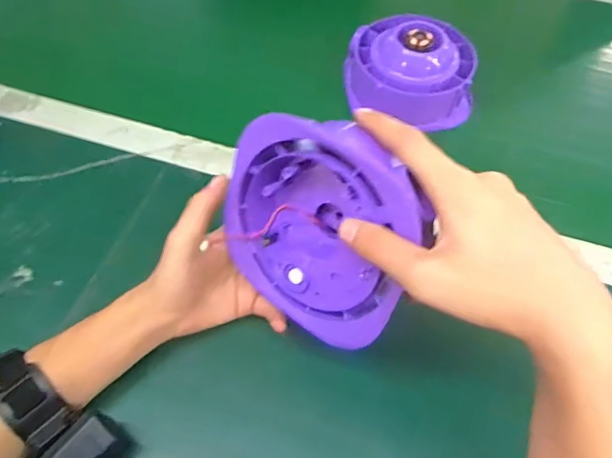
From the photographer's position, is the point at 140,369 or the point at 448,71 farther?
the point at 448,71

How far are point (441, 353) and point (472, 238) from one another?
0.16 metres

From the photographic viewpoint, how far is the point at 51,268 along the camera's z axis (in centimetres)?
44.2

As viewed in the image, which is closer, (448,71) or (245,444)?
(245,444)

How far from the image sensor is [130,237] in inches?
18.34

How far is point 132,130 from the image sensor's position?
0.54 metres

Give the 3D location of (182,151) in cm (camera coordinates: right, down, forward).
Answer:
(-13.0, -8.1, 51.7)

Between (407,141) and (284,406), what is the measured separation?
219mm

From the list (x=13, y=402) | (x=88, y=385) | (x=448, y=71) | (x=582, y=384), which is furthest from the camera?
(x=448, y=71)

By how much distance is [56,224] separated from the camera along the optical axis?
18.33 inches

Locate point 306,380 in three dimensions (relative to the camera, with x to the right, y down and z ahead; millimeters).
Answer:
(0, 116, 386)

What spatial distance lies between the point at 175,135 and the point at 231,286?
216mm

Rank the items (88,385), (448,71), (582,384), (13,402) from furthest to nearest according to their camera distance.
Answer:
(448,71), (88,385), (13,402), (582,384)

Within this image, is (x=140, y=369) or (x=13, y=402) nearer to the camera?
(x=13, y=402)

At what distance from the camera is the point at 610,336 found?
0.756 ft

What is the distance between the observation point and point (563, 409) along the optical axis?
0.23 metres

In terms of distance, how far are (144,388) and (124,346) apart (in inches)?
1.69

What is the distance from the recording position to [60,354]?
1.128ft

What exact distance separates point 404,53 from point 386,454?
1.290 feet

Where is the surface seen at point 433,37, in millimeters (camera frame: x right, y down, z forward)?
(133, -201, 537)

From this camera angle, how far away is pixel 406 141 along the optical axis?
291mm

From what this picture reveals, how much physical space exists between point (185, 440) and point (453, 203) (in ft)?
0.85

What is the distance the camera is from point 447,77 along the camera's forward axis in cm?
54.2
